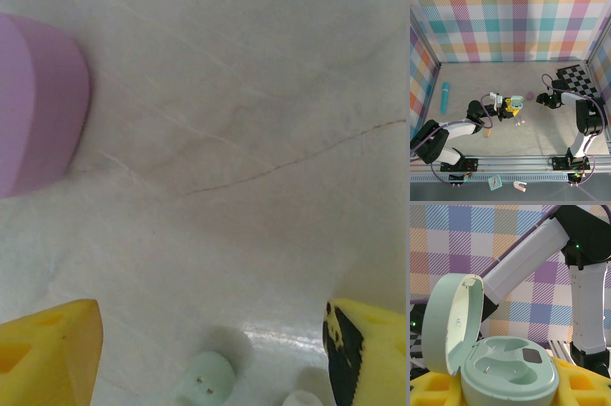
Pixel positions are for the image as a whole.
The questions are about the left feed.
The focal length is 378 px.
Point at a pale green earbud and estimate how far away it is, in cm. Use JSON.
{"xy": [205, 377], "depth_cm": 10.7}
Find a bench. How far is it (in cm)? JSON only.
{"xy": [288, 89], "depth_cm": 9.1}
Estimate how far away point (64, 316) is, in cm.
8.1
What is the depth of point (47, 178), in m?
0.13
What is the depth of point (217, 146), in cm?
10.3
